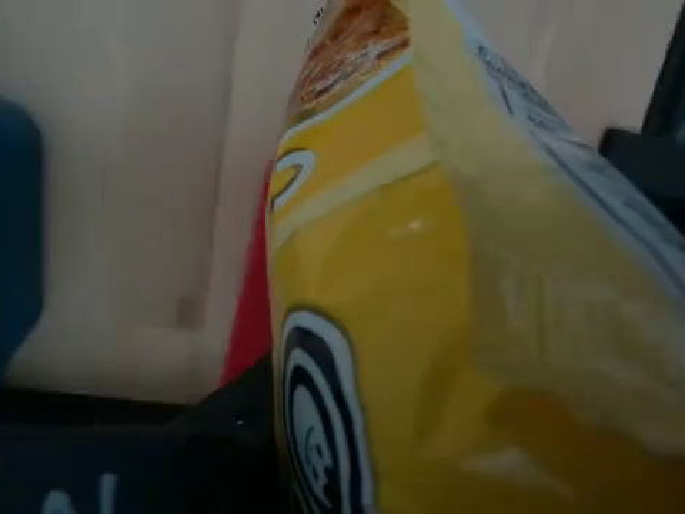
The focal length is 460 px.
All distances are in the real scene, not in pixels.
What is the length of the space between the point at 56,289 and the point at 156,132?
0.091 m

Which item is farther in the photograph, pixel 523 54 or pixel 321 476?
pixel 523 54

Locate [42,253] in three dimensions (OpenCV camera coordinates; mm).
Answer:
(-142, -2, 219)

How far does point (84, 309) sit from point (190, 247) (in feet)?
0.200

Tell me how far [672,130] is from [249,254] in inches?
9.18

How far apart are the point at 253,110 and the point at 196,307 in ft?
0.333

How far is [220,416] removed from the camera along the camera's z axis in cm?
6.1

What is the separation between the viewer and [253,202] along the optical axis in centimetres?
22.5

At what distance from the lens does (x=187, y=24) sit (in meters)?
0.202

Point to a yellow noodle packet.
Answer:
(461,286)

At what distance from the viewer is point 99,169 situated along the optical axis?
21.3cm

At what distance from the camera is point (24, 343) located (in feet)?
0.751

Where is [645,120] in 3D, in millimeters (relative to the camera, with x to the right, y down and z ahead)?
(160, -72, 241)

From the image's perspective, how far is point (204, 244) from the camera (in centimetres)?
22.8

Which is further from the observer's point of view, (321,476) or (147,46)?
(147,46)

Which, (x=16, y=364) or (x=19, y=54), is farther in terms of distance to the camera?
(x=16, y=364)

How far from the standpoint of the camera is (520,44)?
0.731ft

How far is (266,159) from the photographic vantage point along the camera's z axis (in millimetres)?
220
